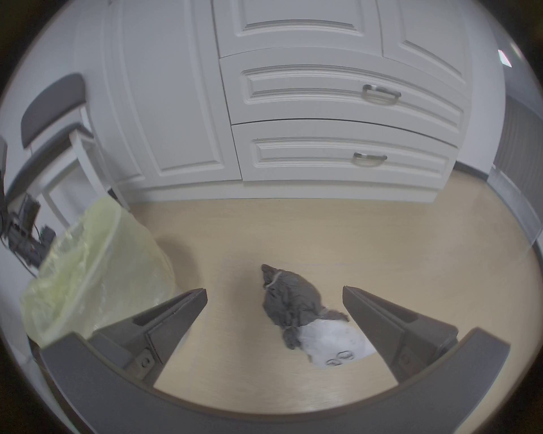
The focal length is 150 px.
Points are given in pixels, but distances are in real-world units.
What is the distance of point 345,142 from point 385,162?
0.499ft

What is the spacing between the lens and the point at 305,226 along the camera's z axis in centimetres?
41.9

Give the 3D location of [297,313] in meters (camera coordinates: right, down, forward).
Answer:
(0.033, 0.126, 0.169)

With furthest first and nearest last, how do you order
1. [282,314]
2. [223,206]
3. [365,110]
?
[223,206] → [365,110] → [282,314]

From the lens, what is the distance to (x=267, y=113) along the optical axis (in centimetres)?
32.6

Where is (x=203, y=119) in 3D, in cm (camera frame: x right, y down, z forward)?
(-19.3, -27.7, 34.5)

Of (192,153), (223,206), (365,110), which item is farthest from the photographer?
(223,206)

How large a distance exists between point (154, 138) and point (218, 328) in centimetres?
59.4

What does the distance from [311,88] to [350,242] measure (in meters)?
0.398

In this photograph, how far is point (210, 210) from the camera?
0.514 meters

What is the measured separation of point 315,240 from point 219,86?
0.473 metres

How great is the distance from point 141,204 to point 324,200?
87.2 cm

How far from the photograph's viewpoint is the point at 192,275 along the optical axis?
0.325 meters

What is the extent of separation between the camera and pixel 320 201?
494 mm

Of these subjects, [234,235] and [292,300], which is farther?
[234,235]

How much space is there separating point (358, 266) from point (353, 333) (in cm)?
18.4

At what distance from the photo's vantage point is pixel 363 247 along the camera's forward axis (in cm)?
34.2

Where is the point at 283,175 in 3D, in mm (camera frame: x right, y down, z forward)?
(38, -131, 449)

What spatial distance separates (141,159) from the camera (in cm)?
44.0

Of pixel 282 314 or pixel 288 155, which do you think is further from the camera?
pixel 288 155

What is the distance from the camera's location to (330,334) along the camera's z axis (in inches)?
6.32

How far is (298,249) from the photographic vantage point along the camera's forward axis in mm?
362
